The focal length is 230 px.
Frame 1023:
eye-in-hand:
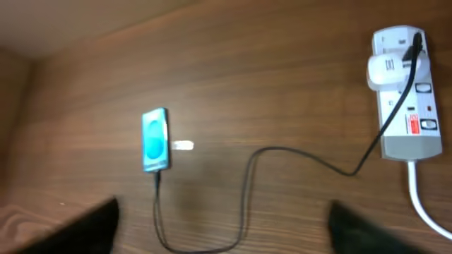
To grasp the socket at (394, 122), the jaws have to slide right.
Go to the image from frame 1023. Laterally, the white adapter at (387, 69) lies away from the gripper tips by 8.9 inches to the right.
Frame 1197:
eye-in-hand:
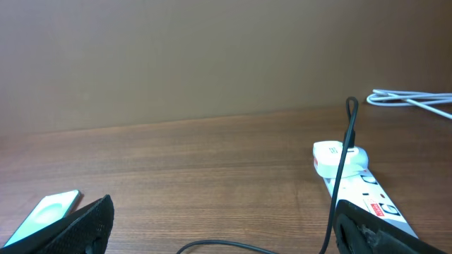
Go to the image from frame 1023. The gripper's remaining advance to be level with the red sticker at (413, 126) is 8.5 inches.
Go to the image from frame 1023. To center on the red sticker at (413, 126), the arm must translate right.
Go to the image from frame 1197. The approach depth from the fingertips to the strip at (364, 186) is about 6.8 inches.
